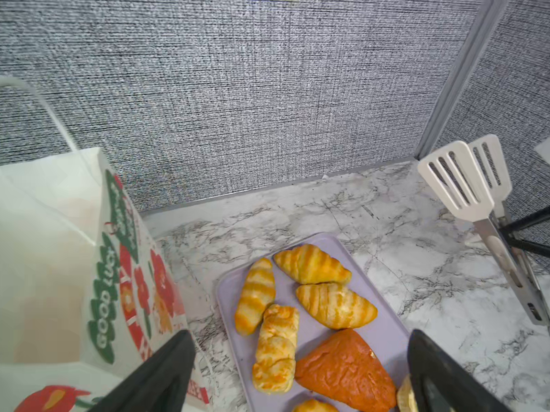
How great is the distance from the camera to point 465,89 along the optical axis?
1.981 ft

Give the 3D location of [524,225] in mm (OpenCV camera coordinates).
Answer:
(299, 21, 245)

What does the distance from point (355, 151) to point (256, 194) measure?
0.33 metres

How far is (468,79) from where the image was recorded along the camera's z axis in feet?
1.94

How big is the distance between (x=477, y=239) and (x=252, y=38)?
2.126 feet

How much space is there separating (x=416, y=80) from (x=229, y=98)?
503mm

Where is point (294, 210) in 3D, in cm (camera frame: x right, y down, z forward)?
(5.2, 1.2, 57.2)

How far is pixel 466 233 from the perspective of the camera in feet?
1.69

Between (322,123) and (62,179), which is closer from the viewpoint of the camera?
(62,179)

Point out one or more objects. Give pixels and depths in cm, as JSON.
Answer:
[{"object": "tray", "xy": [308, 321], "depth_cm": 39.0}, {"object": "braided roll", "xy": [276, 349], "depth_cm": 32.3}]

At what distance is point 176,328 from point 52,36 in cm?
43.5

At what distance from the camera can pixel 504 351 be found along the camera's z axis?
346mm

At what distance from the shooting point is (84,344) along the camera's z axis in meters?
0.14

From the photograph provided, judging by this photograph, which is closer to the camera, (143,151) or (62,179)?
(62,179)

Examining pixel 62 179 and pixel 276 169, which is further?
pixel 276 169

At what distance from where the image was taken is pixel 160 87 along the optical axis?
46.0cm

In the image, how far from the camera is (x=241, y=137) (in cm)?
57.0

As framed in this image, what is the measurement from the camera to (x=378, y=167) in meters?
0.70
